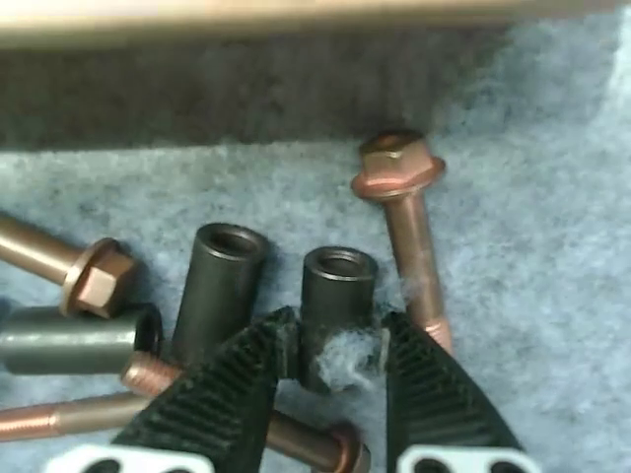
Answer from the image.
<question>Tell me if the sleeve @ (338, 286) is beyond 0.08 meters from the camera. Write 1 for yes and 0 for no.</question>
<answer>1</answer>
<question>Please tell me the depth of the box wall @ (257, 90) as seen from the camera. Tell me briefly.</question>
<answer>It's 0.099 meters away.</answer>
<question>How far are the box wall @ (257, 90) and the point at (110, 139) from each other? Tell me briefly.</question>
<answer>Estimated: 0.036 meters.</answer>
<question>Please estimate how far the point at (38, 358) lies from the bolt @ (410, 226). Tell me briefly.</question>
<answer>Roughly 0.096 meters.</answer>
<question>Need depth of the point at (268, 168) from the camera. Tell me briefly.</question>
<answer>Approximately 0.106 meters.</answer>
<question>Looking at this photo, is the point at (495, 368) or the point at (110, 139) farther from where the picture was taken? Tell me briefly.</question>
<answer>The point at (495, 368), I'd say.</answer>
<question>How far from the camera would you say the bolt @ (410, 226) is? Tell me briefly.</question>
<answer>0.101 meters or so.</answer>
